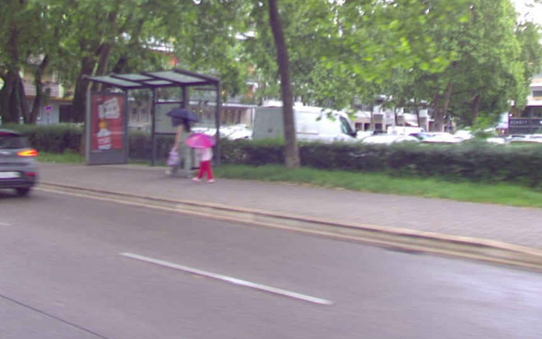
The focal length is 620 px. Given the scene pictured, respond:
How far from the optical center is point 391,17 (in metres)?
17.5

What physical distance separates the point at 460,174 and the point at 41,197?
373 inches

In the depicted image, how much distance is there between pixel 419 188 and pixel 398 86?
48.2 metres

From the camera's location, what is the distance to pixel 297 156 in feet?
55.7

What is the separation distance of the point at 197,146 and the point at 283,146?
16.6ft

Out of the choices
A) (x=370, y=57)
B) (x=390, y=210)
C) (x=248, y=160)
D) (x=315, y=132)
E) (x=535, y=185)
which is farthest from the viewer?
(x=315, y=132)

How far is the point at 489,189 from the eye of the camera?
41.9ft

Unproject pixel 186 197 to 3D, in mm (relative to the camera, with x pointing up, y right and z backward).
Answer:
(-529, -1656, -12376)

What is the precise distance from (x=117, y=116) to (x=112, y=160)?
1.43 m

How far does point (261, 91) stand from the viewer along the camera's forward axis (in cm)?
7178

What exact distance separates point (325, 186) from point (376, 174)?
310cm

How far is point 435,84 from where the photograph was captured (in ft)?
209

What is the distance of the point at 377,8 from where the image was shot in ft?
60.4

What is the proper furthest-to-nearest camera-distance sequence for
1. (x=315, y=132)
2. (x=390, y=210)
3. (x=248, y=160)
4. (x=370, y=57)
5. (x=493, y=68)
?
(x=493, y=68), (x=315, y=132), (x=248, y=160), (x=370, y=57), (x=390, y=210)

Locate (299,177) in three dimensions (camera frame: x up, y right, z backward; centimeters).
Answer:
(-17, 67, -1501)

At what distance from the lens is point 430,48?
16.0m

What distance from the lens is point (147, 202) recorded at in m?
12.5

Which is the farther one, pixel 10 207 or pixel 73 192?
pixel 73 192

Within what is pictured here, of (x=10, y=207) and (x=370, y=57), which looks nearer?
(x=10, y=207)

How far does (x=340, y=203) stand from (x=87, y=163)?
12.8 m

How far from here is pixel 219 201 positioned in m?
11.8

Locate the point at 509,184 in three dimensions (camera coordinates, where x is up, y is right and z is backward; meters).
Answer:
(-0.32, 5.44, -14.29)
